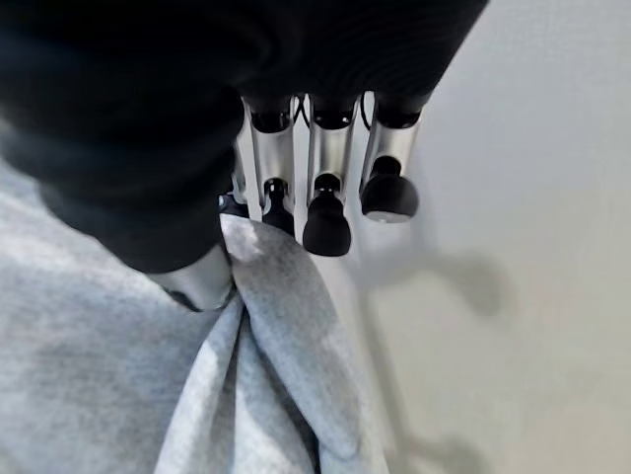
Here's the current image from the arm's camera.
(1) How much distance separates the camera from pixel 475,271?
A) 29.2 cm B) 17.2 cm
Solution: A
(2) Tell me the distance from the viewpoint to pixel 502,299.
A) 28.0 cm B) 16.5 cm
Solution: A
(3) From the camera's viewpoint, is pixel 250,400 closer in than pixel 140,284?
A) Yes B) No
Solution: A
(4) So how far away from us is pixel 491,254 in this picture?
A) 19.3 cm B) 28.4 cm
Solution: B
